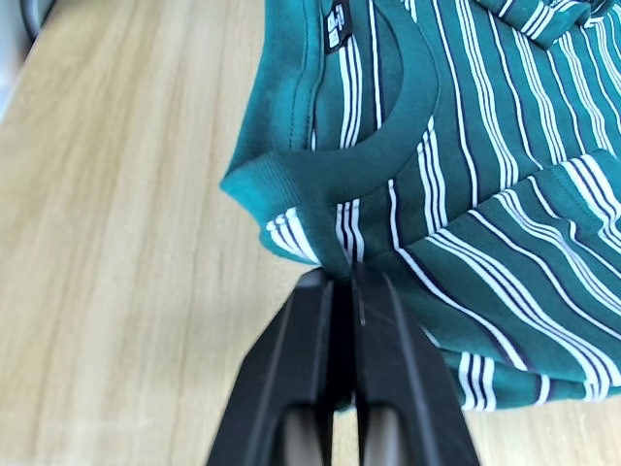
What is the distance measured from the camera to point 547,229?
0.429 feet

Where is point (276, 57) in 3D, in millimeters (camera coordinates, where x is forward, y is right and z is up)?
(131, -18, 85)

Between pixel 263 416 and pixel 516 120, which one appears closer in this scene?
pixel 263 416

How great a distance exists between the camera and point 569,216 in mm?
142

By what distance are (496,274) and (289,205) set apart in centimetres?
8.2

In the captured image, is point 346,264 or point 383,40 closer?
point 346,264

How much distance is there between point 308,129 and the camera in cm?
12.1

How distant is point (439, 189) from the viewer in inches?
4.94

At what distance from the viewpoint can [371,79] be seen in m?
0.14

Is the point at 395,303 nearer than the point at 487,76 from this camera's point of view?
Yes

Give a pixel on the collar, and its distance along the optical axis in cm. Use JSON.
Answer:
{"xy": [388, 135], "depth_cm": 12.9}

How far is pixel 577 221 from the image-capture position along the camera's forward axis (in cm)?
14.3

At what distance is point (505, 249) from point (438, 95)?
0.08 metres

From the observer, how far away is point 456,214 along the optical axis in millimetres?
124

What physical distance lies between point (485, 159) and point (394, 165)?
1.93 inches

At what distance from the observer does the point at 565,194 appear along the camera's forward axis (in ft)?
0.48

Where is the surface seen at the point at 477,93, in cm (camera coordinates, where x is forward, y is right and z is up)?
(15.4, 8.5, 8.2)

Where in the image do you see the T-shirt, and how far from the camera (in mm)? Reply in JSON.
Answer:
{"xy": [485, 164], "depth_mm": 137}
